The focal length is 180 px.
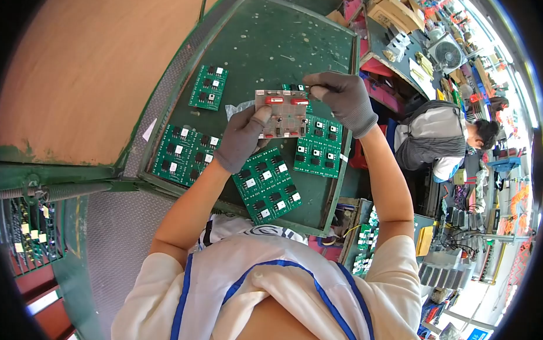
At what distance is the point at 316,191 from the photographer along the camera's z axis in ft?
1.62

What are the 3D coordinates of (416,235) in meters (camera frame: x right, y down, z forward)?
(0.842, 0.378, 0.750)

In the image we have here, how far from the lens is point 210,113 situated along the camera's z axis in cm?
44.6

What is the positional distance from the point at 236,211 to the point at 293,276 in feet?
0.80

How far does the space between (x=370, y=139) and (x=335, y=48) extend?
20.74 inches

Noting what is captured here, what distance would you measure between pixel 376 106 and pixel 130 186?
167.4 centimetres

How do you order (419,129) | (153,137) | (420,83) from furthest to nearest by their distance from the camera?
(420,83), (419,129), (153,137)

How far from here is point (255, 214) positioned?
1.388ft

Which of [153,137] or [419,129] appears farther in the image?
[419,129]

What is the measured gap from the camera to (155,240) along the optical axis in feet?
0.89

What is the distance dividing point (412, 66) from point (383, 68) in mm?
273

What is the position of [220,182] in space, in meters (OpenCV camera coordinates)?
(-0.088, 0.021, 0.305)

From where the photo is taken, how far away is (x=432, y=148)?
0.73m

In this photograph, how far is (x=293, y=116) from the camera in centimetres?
30.0

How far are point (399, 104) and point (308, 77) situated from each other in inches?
58.86

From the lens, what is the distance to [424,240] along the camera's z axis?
75.2 centimetres

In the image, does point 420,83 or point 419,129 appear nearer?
point 419,129

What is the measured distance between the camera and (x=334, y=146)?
49.0 centimetres

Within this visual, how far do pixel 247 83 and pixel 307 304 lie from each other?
52.4 cm

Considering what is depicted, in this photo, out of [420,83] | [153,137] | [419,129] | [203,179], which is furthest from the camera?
[420,83]

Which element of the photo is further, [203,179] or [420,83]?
[420,83]

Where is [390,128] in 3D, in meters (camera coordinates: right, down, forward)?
(0.851, -0.296, 1.075)

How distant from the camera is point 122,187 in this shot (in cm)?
34.7
